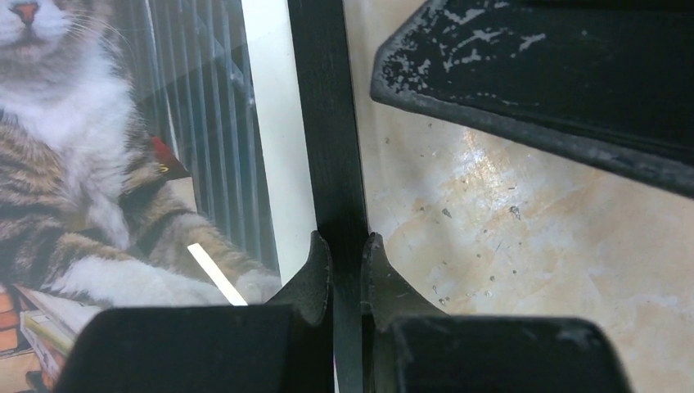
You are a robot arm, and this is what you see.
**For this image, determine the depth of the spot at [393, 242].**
16 centimeters

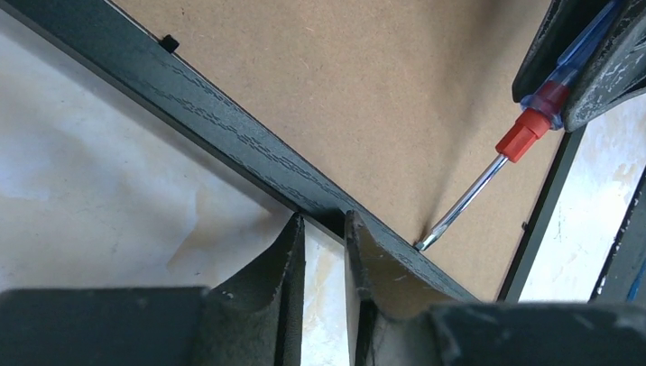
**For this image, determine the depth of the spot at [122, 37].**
11 centimeters

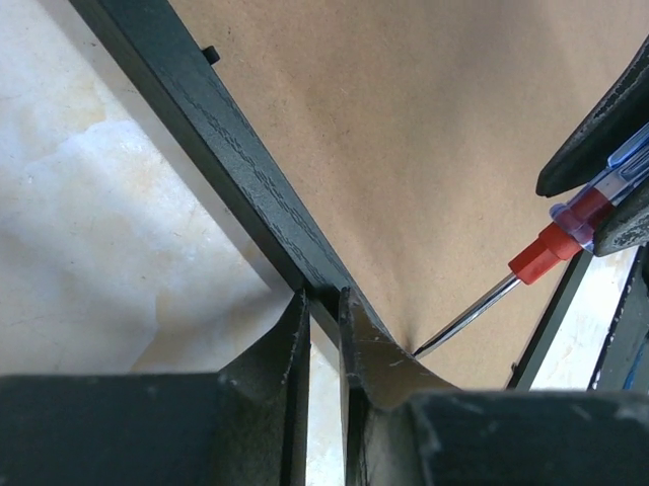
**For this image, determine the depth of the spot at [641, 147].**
13 centimeters

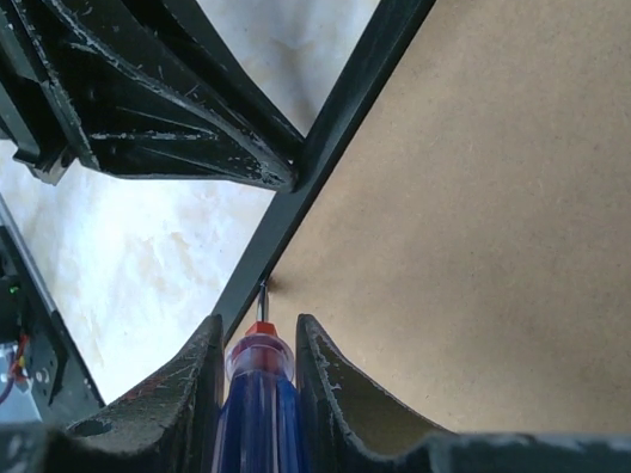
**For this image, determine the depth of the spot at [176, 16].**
17 centimeters

